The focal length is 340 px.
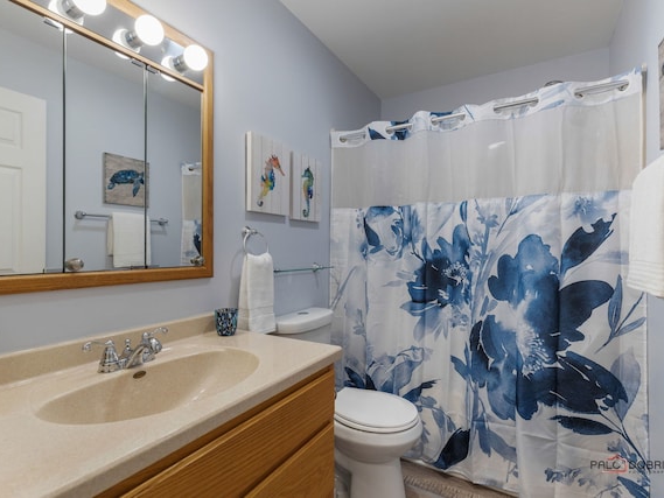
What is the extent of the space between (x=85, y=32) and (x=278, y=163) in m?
0.88

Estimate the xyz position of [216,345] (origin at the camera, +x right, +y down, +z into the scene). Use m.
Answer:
(-0.40, 0.34, 1.18)

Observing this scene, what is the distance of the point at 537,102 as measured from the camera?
170 centimetres

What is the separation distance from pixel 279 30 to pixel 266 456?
6.18 feet

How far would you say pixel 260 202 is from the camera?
1.61 meters

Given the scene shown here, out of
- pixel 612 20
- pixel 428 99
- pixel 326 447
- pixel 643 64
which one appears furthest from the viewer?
pixel 428 99

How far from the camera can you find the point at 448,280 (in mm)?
1929

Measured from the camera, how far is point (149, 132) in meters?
1.19

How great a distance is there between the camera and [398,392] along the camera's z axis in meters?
2.06

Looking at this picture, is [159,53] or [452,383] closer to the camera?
[159,53]

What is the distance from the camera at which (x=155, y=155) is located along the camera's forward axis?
121cm

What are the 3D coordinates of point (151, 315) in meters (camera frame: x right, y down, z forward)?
(-0.62, 0.23, 1.17)

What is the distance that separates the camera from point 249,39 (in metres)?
1.57

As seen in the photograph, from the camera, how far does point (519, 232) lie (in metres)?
1.73

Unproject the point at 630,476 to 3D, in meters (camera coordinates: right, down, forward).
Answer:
(1.32, 1.01, 1.52)

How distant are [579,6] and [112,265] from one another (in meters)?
2.48

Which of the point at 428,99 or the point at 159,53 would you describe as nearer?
the point at 159,53

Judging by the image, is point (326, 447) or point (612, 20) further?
point (612, 20)

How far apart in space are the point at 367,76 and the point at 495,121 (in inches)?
43.1

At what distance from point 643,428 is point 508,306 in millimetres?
711

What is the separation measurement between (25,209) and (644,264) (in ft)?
5.99

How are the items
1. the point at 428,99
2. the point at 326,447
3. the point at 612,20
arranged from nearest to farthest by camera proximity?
the point at 326,447 < the point at 612,20 < the point at 428,99

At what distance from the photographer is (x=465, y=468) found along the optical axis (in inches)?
73.3
